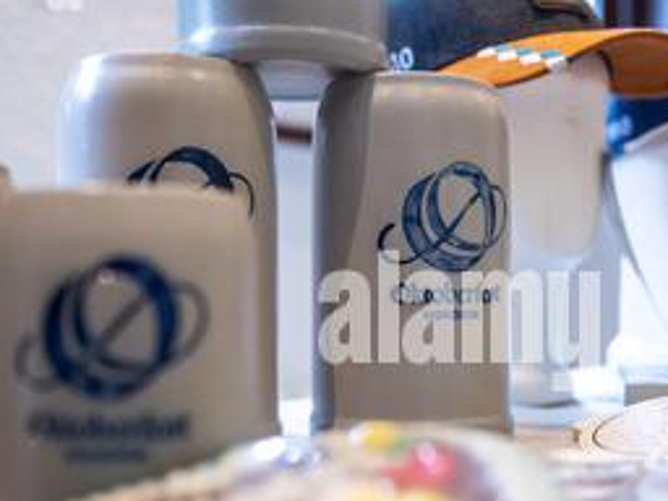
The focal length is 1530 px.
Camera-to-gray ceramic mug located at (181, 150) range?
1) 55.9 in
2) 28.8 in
2
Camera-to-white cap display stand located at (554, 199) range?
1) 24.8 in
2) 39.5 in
2
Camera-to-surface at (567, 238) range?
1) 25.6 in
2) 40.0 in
2
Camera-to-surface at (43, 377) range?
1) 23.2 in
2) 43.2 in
1
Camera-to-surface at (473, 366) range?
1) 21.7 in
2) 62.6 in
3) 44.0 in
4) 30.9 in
4
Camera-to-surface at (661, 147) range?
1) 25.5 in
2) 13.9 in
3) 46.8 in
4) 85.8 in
3
